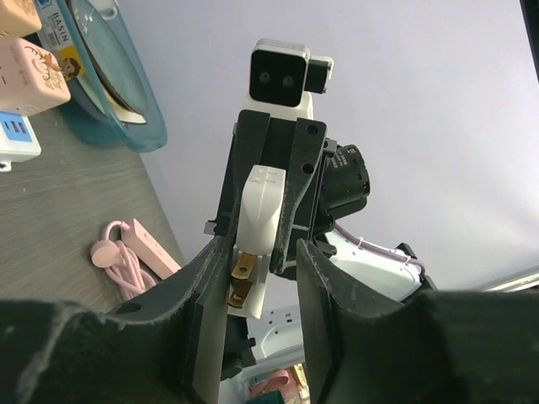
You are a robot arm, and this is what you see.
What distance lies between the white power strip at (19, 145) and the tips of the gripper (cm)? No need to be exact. 34 centimeters.
